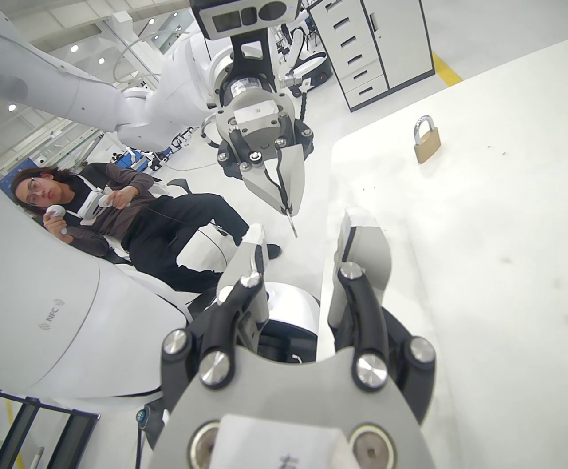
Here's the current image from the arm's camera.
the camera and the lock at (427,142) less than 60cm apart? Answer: Yes.
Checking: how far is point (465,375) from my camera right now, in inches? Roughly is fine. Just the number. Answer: 6
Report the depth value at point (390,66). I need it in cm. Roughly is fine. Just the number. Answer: 164
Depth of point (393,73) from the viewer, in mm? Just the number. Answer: 1677
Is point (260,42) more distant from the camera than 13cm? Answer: Yes.
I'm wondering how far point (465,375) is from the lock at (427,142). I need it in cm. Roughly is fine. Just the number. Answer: 29
